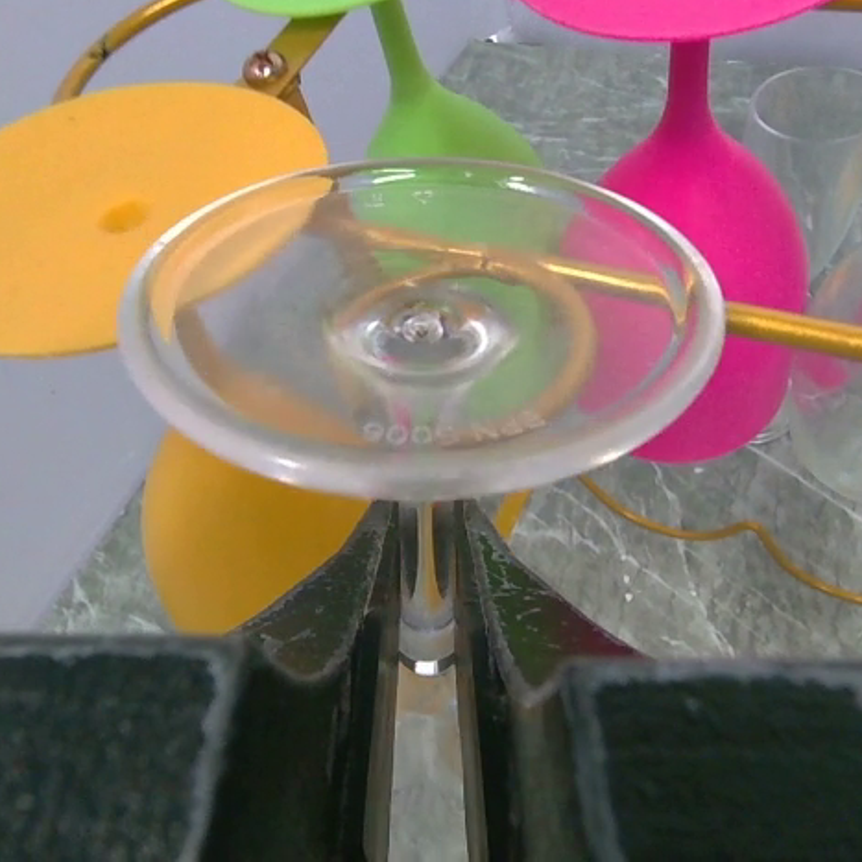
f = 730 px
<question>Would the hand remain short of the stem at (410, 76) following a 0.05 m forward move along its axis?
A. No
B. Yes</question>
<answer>B. Yes</answer>
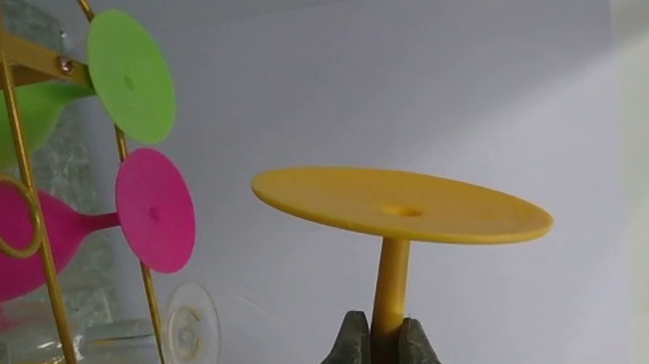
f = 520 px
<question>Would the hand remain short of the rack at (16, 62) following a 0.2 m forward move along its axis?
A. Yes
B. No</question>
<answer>B. No</answer>
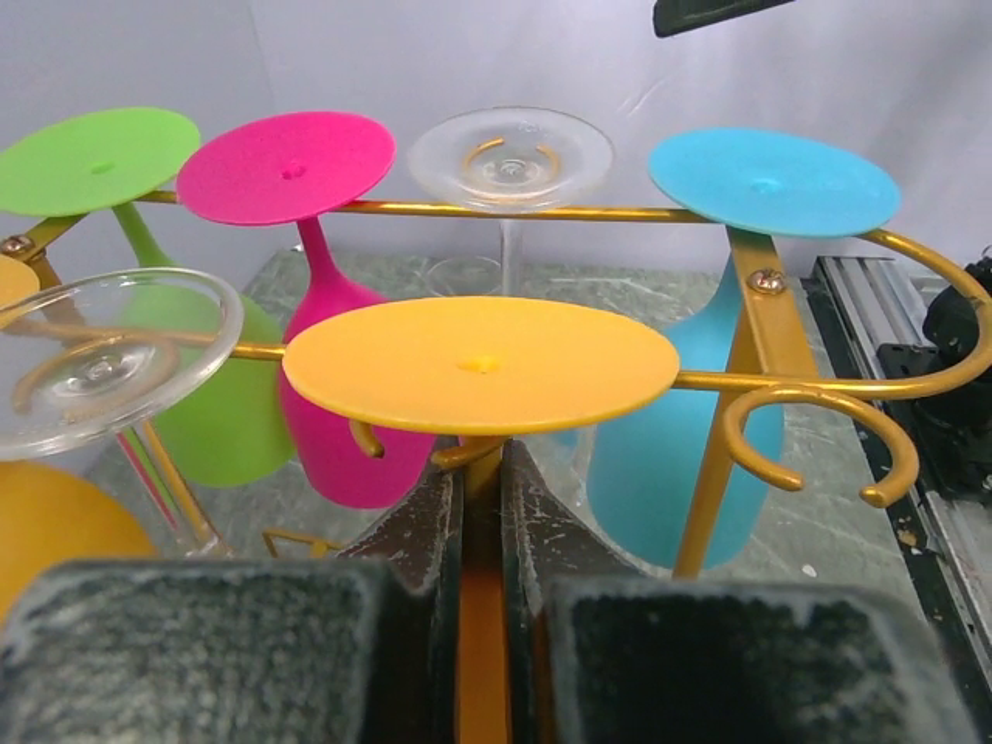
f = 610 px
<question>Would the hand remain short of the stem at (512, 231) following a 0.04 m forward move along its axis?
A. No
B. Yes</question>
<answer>B. Yes</answer>
